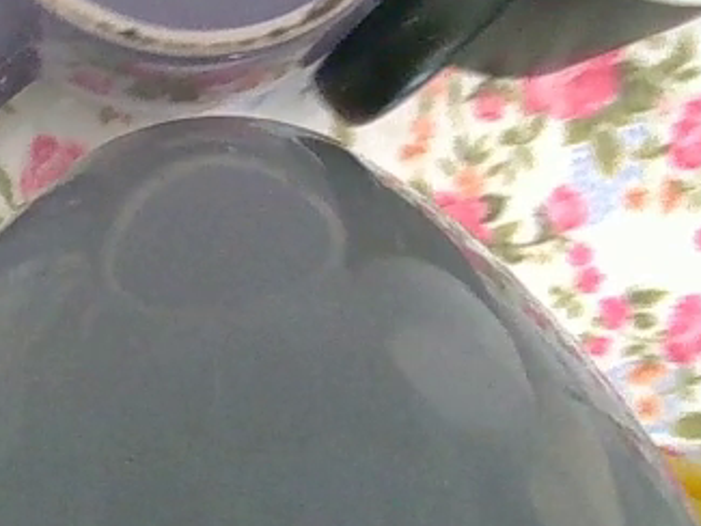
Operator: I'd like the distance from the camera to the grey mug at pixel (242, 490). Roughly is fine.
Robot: Roughly 6 cm.
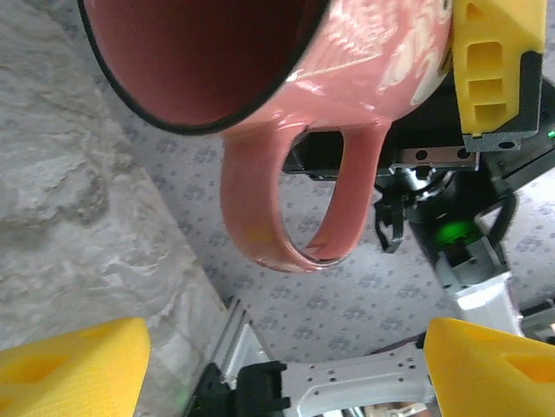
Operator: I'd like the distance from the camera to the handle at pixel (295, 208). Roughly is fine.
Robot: Roughly 73 cm.
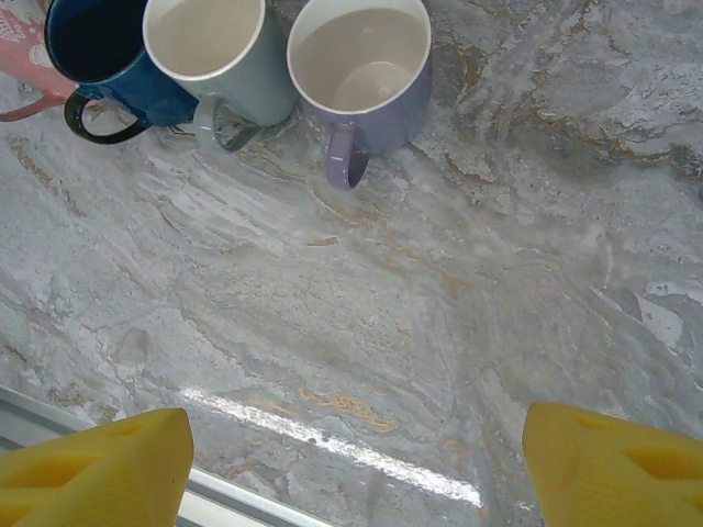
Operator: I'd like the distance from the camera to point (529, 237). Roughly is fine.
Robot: Roughly 30 cm.
